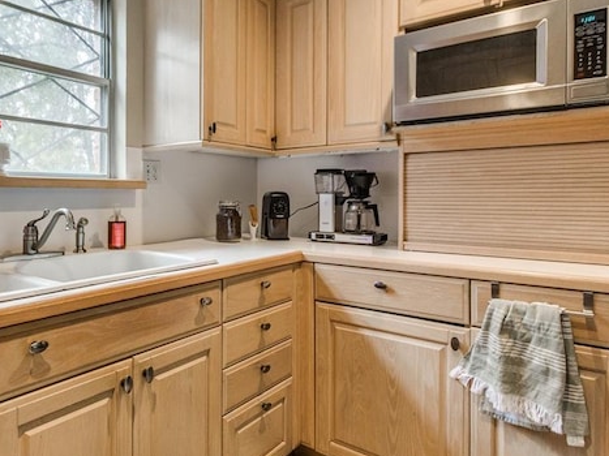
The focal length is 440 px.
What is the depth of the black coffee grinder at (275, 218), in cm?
232.0
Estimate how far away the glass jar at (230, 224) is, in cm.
225.4
